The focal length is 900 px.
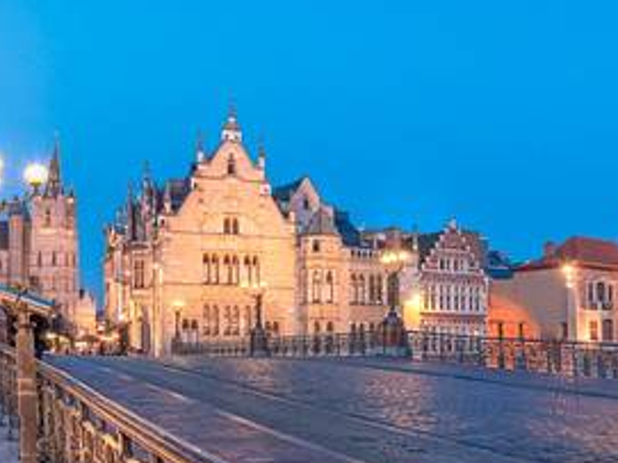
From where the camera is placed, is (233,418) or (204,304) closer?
(233,418)

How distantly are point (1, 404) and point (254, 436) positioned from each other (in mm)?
3734

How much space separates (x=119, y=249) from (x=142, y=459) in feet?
230

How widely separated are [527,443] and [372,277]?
57.7 m

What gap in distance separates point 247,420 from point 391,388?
7611 millimetres

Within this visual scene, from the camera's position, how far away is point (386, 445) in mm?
9779

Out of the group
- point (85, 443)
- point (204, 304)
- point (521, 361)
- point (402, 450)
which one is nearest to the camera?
point (85, 443)

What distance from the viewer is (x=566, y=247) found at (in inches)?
2715

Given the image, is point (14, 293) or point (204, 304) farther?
point (204, 304)

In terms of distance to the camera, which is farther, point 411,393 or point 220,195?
point 220,195

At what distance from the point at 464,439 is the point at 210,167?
50.3m

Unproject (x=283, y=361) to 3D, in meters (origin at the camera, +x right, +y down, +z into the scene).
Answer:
(-0.88, 4.36, 29.89)

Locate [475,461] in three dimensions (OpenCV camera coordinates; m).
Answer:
(1.63, 2.29, 9.01)

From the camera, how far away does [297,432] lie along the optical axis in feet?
34.3

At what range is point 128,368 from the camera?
2395 cm

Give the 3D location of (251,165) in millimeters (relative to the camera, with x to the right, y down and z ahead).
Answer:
(-4019, -4505, 61833)

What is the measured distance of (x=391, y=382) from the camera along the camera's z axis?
67.8ft

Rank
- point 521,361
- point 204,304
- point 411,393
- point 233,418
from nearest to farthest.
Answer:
point 233,418
point 411,393
point 521,361
point 204,304

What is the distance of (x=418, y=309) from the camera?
67.4 meters

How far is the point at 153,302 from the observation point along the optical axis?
5896cm

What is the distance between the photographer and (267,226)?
62033 millimetres

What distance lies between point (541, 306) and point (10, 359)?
64325mm

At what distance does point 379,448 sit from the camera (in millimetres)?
9544
